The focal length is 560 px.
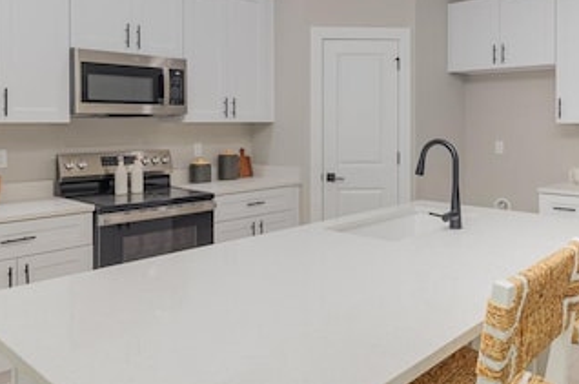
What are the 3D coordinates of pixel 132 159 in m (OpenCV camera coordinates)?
(-1.07, -0.25, 4.03)

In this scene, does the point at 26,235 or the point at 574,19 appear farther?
the point at 574,19

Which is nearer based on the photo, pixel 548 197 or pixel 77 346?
pixel 77 346

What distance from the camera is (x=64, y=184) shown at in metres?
3.71

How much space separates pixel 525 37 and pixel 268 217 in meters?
2.42

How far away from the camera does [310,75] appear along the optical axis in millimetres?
4290

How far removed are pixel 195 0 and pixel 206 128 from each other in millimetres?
1025

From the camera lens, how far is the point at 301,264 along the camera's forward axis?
1774 mm

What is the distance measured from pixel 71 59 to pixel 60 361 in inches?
105

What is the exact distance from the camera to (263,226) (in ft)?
13.7

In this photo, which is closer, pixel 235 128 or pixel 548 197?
pixel 548 197

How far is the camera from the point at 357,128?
14.3 ft

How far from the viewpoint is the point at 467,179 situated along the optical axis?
16.0 feet

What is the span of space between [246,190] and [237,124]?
2.97 feet

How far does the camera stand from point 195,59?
4.03 m

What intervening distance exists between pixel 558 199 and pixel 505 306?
3201 millimetres

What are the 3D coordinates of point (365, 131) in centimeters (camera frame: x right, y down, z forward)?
(61, -48, 434)

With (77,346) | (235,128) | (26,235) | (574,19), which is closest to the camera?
(77,346)

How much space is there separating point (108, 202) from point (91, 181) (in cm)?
48

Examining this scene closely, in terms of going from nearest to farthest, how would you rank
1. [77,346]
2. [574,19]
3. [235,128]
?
[77,346] → [574,19] → [235,128]

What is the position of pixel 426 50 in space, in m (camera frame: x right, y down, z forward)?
(1.12, -1.16, 4.33)

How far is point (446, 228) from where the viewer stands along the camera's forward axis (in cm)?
227

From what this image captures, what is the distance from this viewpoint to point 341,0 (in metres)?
4.24
